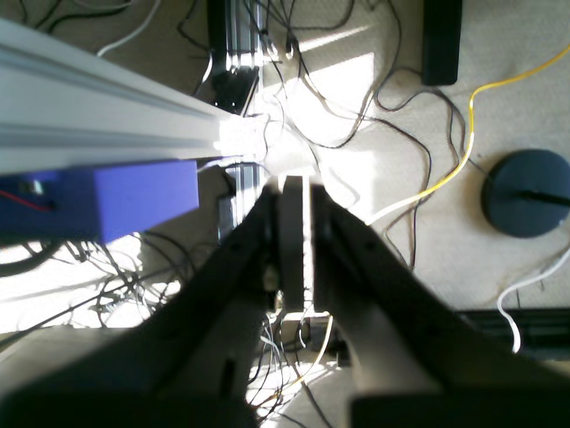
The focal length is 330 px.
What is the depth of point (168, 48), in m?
0.755
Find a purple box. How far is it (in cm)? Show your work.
Pixel: (77, 199)
Opposite edges: (64, 168), (69, 239)
Size in the image = sqrt((69 - 64)**2 + (239 - 168)**2) = 71 px
Actual size ~ 3.7 cm
Depth = focal length * actual size / size in the image = 330 * 3.7 / 71 = 17.2 cm
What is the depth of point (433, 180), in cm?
83.2
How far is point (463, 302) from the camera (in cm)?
90.9
